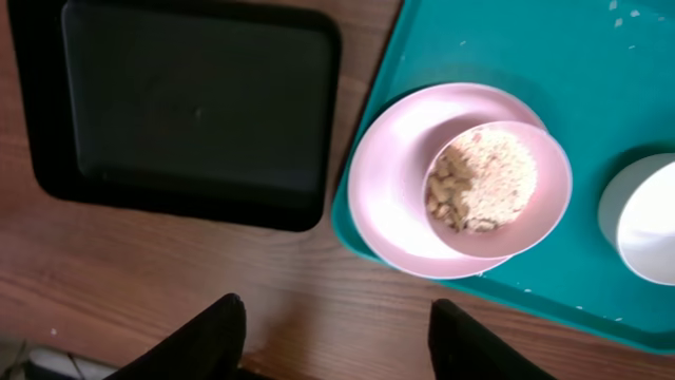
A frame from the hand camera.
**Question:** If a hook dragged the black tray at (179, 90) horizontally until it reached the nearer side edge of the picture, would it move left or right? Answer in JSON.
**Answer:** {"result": "left"}

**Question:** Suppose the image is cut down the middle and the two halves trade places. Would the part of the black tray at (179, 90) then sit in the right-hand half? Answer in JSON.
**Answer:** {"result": "yes"}

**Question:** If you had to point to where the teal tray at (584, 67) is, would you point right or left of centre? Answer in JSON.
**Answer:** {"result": "right"}

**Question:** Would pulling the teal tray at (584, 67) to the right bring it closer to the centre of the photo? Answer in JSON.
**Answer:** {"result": "no"}

